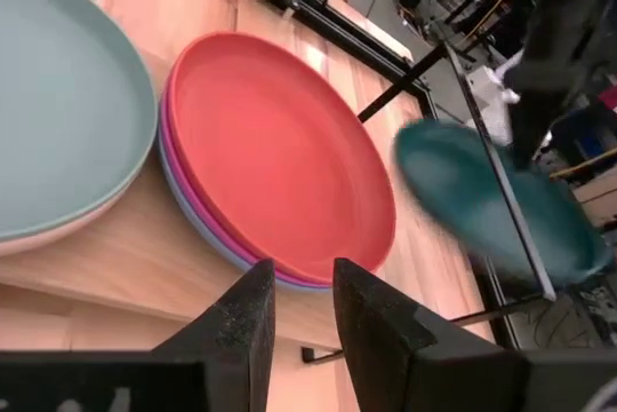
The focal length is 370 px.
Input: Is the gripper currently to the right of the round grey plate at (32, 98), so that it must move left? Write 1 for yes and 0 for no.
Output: 1
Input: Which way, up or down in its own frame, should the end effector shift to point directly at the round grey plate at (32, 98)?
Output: up
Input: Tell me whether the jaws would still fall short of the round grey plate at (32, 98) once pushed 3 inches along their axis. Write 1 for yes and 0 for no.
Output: 1
